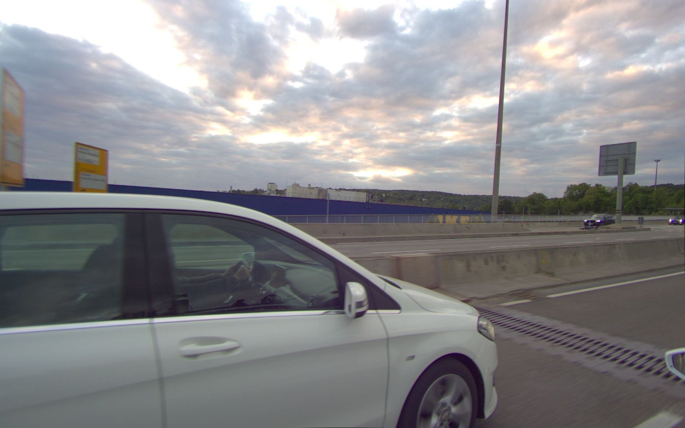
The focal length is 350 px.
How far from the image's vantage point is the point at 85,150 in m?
22.5

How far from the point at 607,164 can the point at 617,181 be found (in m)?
2.16

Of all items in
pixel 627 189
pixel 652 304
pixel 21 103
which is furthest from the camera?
pixel 627 189

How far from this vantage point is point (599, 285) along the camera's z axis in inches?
317

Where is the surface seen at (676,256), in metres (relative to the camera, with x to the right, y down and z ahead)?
(12.37, 1.43, 13.11)

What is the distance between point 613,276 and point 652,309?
12.4ft

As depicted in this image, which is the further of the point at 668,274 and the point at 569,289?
the point at 668,274

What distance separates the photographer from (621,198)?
34.2m

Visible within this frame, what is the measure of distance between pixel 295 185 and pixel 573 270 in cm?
6594

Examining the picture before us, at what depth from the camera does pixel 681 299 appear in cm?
680

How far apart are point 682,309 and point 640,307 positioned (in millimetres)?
647

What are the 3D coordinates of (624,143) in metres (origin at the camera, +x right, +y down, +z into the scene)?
(27.46, -6.85, 34.47)

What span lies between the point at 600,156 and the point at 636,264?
31.3 m

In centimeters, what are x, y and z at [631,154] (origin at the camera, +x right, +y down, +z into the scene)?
(2773, -573, 3398)

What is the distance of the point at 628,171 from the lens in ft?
112

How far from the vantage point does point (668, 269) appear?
35.9 ft

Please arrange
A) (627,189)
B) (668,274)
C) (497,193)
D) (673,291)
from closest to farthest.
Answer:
(673,291) → (668,274) → (627,189) → (497,193)

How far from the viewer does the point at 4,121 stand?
36.5 feet

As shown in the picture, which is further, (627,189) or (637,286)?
(627,189)

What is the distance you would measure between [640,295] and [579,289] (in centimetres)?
102

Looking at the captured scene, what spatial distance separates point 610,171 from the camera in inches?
1391

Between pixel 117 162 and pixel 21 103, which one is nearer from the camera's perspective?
pixel 21 103

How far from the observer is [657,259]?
1210 cm
